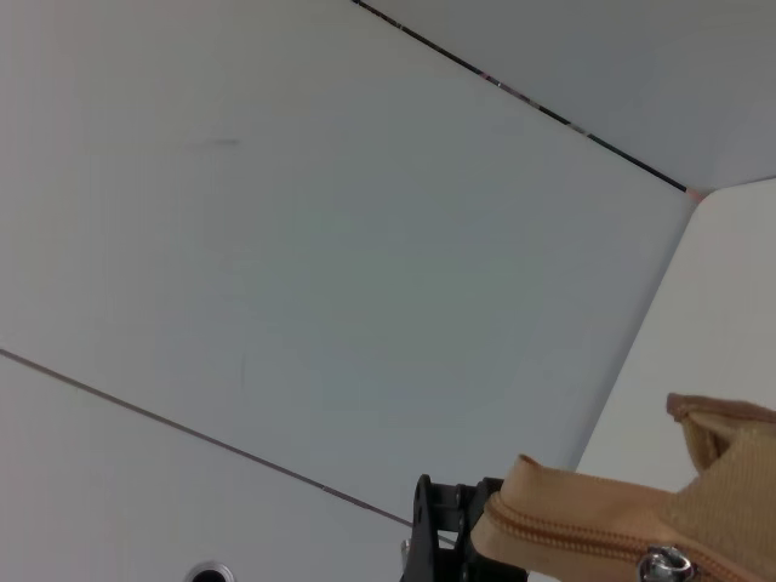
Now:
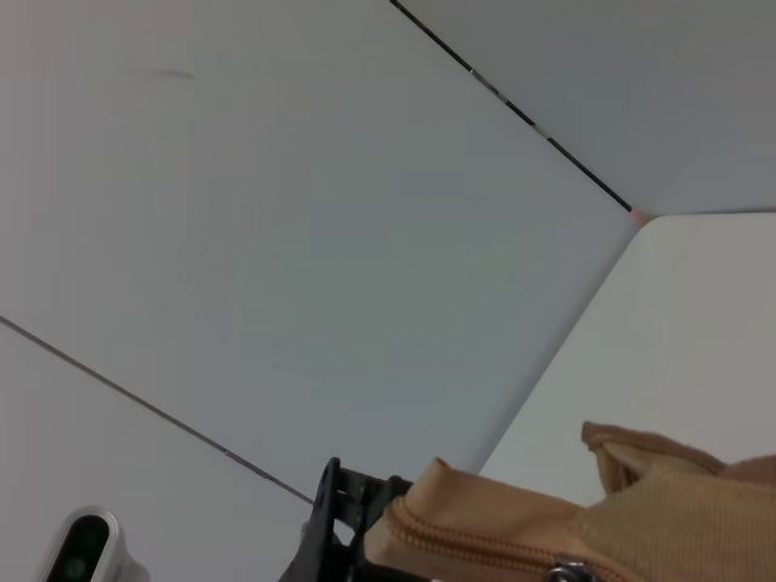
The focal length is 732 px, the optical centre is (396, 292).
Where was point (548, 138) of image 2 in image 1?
[588, 135]
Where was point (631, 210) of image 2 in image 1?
[685, 190]
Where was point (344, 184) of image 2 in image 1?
[394, 213]
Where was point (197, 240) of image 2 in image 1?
[264, 289]
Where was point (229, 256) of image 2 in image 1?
[297, 299]
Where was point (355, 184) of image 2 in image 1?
[405, 211]
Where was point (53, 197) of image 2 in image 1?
[130, 270]
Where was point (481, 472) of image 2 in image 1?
[575, 474]
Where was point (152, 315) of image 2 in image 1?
[234, 366]
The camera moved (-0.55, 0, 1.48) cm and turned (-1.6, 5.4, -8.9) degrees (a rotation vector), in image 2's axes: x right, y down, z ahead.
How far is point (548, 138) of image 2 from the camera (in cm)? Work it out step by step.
In image 1: (588, 135)
Lens distortion: small
Without the rotation = (588, 135) rotated by (1.6, -5.4, 8.9) degrees = (540, 143)
Shift in x = 540 - 548 = -8 px, too small to triangulate
Depth ≈ 68.4 cm
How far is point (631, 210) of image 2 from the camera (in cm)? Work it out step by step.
In image 1: (685, 190)
Lens distortion: small
Without the rotation = (685, 190) rotated by (1.6, -5.4, 8.9) degrees = (622, 212)
Shift in x = 622 - 631 = -9 px, too small to triangulate
Depth ≈ 71.6 cm
